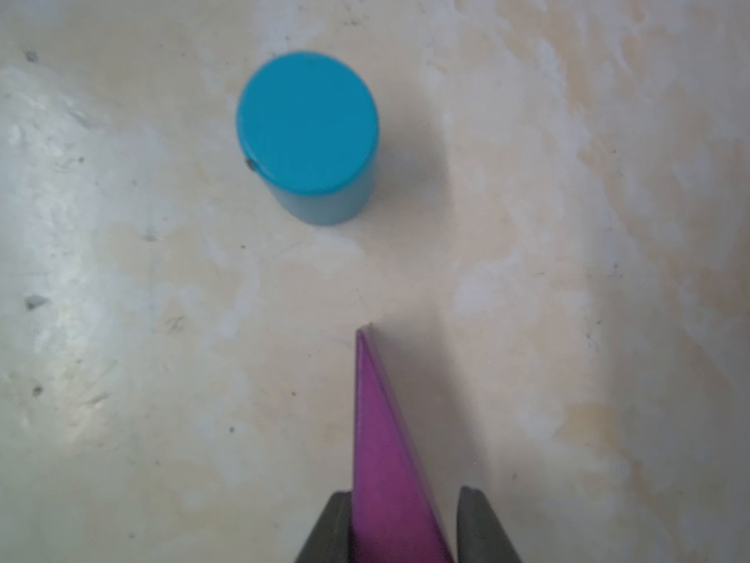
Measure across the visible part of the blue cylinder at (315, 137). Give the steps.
Physical span ≈ 2.9 cm
Endpoints: (237, 130), (376, 144)
Span in the image = √((376 − 237)² + (144 − 130)²) = 140 px
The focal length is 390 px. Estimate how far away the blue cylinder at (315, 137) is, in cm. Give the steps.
Distance from the camera = focal length × physical span / span in the image = 390 × 2.9 / 140 = 8.1 cm
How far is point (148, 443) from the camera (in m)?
0.104
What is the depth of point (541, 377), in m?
0.121
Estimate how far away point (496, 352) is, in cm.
11.9
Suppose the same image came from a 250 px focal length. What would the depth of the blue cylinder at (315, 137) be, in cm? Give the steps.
Distance from the camera = focal length × physical span / span in the image = 250 × 2.9 / 140 = 5.2 cm
